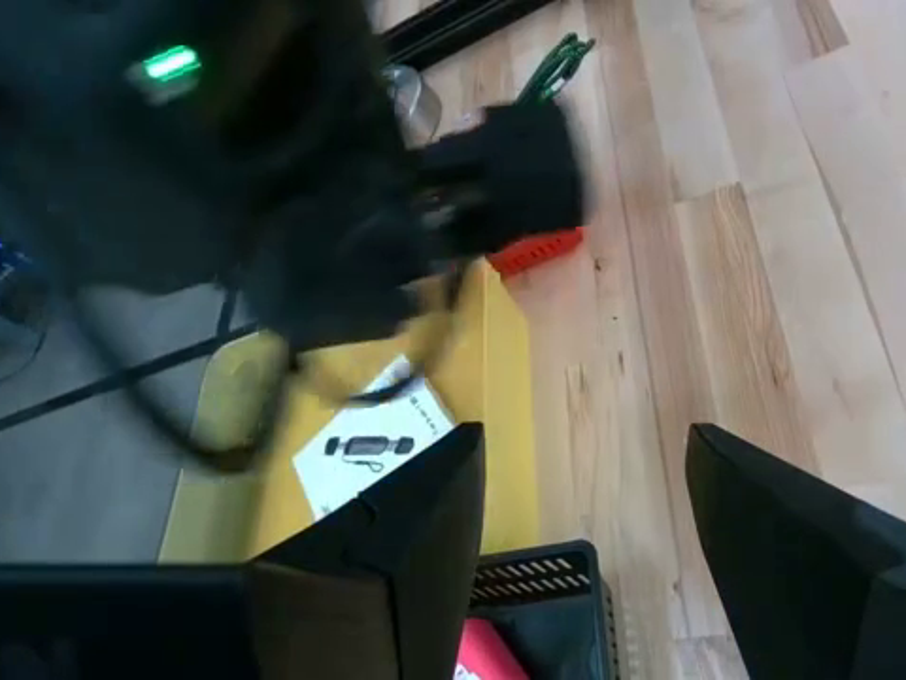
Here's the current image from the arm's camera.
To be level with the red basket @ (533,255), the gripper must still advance 33.4 cm.
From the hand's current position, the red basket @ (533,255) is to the left.
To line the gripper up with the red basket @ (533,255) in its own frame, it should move 1.2 cm left and 3.3 cm down.
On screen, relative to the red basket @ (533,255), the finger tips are lower.
